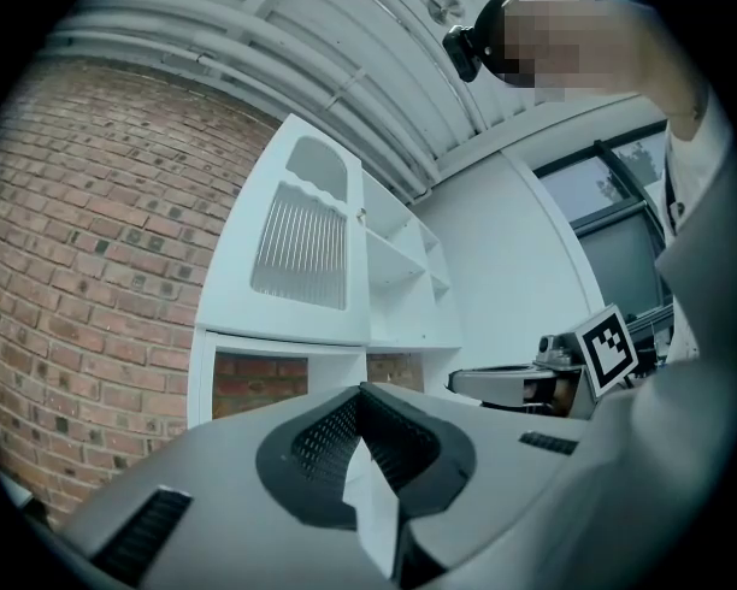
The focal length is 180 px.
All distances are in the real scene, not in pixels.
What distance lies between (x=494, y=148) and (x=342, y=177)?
62.24 inches

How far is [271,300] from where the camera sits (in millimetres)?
248

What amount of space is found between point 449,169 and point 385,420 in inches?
73.49

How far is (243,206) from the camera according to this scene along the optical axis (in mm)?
243

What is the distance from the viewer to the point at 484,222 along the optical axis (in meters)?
1.16

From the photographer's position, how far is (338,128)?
0.90 meters

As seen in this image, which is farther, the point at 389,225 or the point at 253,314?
the point at 389,225

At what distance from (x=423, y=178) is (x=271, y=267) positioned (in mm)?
1617

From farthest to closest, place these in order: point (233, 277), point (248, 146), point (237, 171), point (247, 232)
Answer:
point (248, 146) → point (237, 171) → point (247, 232) → point (233, 277)

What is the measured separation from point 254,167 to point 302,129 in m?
0.28

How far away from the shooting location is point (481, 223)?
1.18 meters

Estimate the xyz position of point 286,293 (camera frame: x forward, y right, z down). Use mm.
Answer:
(275, -132, -3)

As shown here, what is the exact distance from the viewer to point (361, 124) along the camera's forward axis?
86.5cm

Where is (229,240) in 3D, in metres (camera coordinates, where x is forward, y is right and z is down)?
(0.217, -0.201, -0.079)

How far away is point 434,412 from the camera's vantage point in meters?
0.07

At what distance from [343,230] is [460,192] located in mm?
1448

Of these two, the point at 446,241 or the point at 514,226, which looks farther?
the point at 446,241

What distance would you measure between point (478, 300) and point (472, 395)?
1.13 metres

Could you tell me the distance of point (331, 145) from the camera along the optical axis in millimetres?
492

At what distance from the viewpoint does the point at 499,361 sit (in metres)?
0.92

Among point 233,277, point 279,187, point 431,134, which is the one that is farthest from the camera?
point 431,134

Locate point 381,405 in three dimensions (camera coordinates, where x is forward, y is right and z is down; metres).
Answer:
(0.085, 0.007, 0.056)

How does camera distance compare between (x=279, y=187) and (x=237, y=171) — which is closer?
(x=279, y=187)
